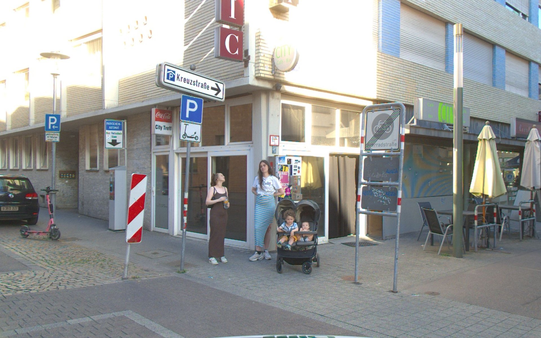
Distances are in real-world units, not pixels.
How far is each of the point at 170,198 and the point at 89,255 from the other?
9.07ft

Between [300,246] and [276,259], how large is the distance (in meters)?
1.29

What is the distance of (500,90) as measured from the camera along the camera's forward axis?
1559 centimetres

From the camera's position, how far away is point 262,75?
330 inches

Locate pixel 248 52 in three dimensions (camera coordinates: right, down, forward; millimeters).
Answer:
(-491, -1994, 8379)

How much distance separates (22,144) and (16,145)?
1.59 metres

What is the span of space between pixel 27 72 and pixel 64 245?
12.9 m

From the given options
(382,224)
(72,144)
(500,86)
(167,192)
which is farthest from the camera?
(72,144)

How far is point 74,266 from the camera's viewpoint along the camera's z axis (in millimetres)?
7900

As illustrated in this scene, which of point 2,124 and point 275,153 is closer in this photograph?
point 275,153

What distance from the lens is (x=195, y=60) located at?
34.0 feet

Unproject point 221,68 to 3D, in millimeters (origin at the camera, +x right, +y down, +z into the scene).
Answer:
(-1142, -1978, 9629)

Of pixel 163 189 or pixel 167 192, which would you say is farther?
pixel 163 189

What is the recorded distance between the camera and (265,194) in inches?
328

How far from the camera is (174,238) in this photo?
11.0m

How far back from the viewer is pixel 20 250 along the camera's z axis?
9328 mm

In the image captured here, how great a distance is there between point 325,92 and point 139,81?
545cm

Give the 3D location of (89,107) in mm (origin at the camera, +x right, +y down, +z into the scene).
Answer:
(-6067, -1840, 14855)

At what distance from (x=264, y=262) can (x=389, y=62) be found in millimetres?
5768

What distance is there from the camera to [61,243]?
10.6m

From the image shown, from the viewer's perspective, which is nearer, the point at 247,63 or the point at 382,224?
the point at 247,63

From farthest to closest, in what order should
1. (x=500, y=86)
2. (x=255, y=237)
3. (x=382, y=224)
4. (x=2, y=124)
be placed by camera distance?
(x=2, y=124) > (x=500, y=86) > (x=382, y=224) > (x=255, y=237)

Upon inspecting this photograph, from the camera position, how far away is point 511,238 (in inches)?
454
